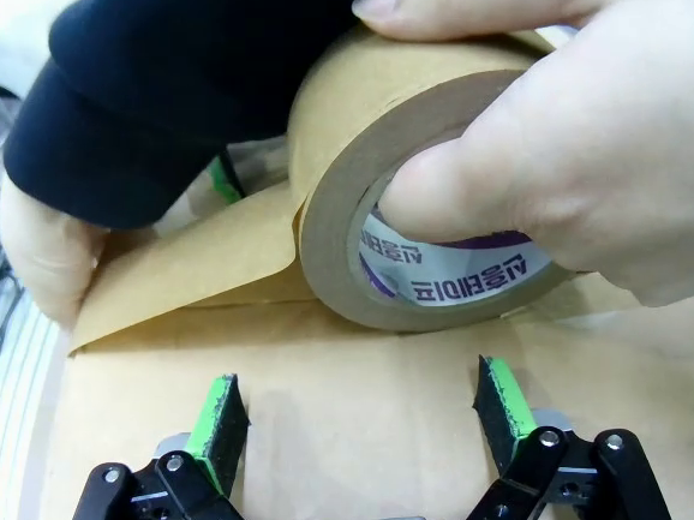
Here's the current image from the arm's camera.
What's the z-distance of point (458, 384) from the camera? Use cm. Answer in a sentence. The depth is 15.0 centimeters.
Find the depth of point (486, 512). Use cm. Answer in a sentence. It's 7.7 centimeters away.
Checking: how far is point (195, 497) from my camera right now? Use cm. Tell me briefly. About 8.6 centimeters from the camera.
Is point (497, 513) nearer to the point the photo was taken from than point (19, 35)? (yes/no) Yes
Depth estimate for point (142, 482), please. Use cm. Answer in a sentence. It's 9.4 centimeters away.
